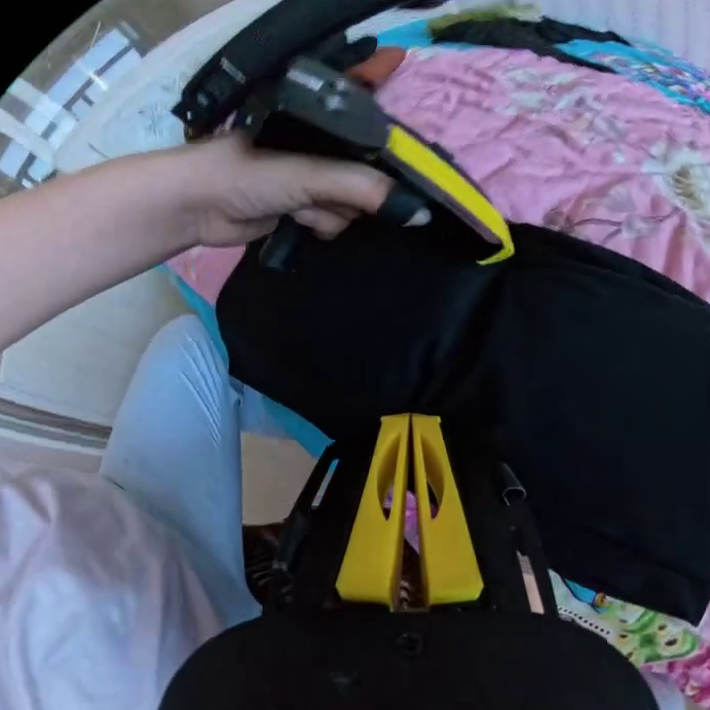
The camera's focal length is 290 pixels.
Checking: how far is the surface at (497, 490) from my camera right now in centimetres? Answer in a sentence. Along the camera's viewing axis, the surface at (497, 490) is 7cm out.
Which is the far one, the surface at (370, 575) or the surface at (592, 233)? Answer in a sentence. Seen from the camera, of the surface at (370, 575) and the surface at (592, 233) the further one is the surface at (592, 233).
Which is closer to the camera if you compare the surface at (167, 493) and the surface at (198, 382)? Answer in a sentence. Between the surface at (167, 493) and the surface at (198, 382), the one closer to the camera is the surface at (167, 493).
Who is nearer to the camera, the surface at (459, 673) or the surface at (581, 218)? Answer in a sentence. Comparing the surface at (459, 673) with the surface at (581, 218), the nearer to the camera is the surface at (459, 673).
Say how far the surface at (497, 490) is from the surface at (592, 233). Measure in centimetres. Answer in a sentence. The surface at (497, 490) and the surface at (592, 233) are 23cm apart.
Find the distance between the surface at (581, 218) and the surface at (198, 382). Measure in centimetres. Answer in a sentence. The 3D distance between the surface at (581, 218) and the surface at (198, 382) comes to 45cm.
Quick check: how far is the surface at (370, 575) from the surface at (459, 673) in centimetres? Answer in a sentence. The straight-line distance between the surface at (370, 575) and the surface at (459, 673) is 3cm.
